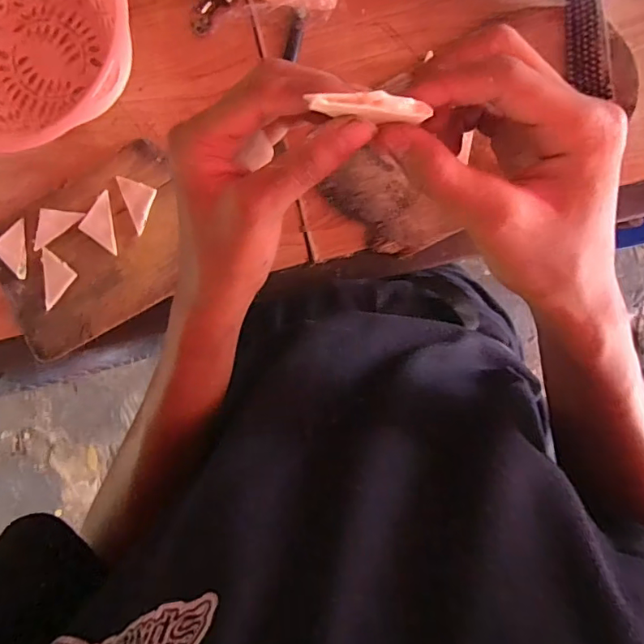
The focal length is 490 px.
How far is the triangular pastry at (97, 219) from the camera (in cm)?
53.6
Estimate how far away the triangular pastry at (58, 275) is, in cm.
53.6
